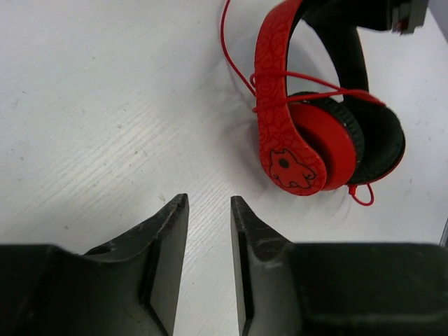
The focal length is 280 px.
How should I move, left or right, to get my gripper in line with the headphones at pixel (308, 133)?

right

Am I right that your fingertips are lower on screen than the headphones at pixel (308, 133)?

yes

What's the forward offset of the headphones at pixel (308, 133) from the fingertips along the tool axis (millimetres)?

approximately 74 millimetres

